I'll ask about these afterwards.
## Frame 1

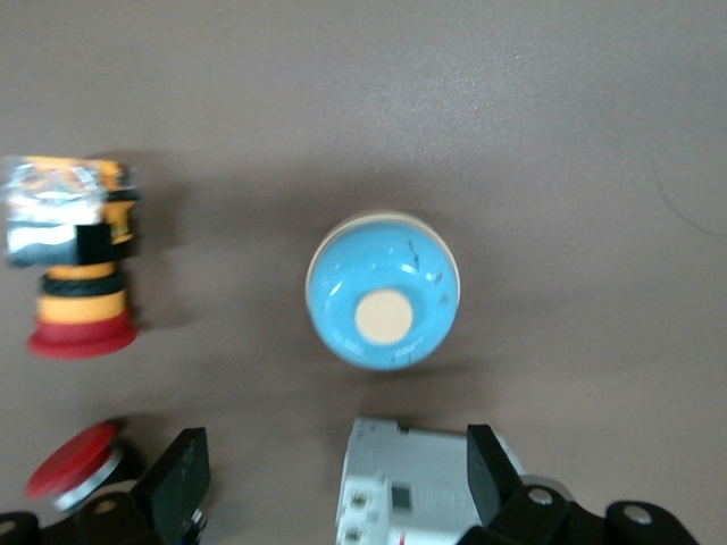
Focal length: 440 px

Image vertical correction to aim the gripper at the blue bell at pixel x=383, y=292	up
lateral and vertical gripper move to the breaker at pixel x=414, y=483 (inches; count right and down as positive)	1, 1
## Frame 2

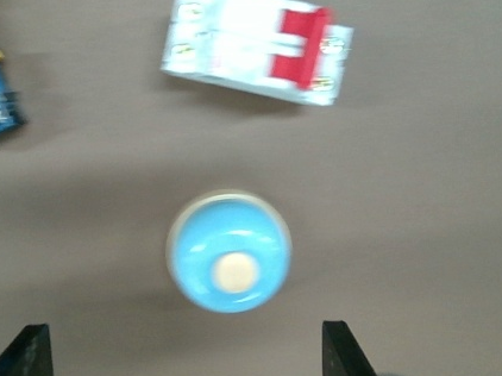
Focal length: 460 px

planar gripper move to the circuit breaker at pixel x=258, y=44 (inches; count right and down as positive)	1, -4
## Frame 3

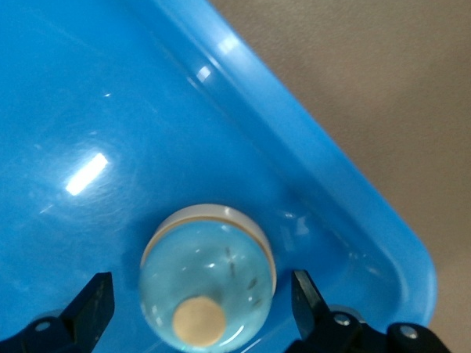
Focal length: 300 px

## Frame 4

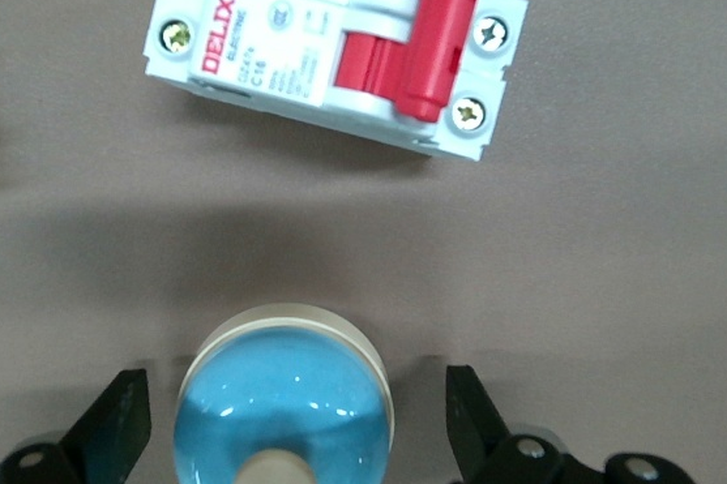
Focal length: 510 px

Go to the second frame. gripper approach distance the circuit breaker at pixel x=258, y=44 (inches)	1
